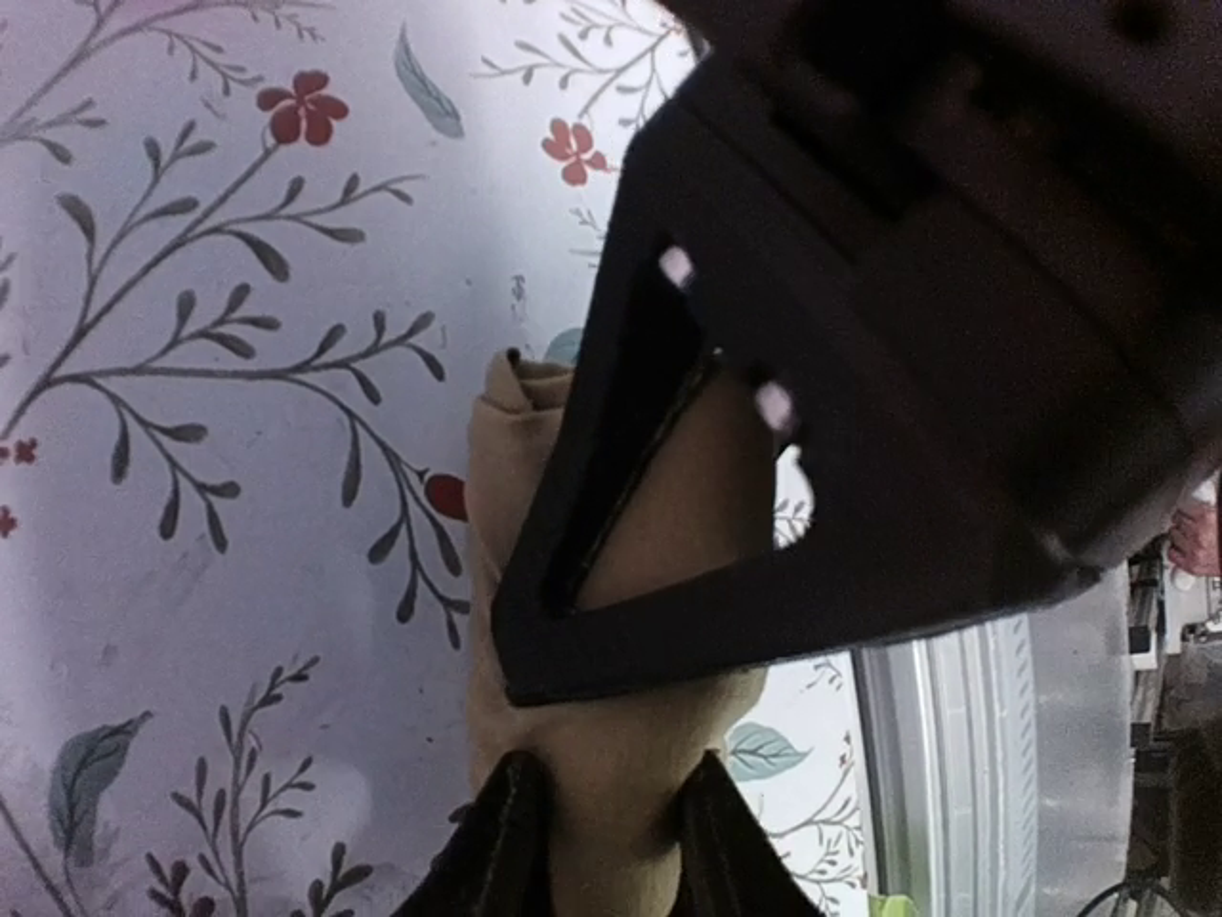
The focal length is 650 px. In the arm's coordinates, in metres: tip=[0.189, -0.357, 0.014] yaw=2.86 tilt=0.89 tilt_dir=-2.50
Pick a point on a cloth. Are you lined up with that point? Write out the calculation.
Cloth: pixel (621, 755)
Spot straight below the gripper: (608, 778)
Gap right in the image ~ -0.006 m
Gap up in the image ~ 0.008 m
Image right, in the arm's axes = (cos(yaw), sin(yaw)) = (cos(2.86), sin(2.86)) = (-0.961, 0.278)
Image up, in the arm's axes = (-sin(yaw), cos(yaw)) = (-0.278, -0.961)
Move = gap right * image right + gap up * image up = -0.006 * (-0.961, 0.278) + 0.008 * (-0.278, -0.961) = (0.004, -0.009) m
Target = tip + move = (0.189, -0.357) + (0.004, -0.009) = (0.193, -0.366) m
Length of the move = sqrt(0.004**2 + (-0.009)**2) = 0.010 m
Lined up (within 0.02 m)? 0.010 < 0.02, so yes
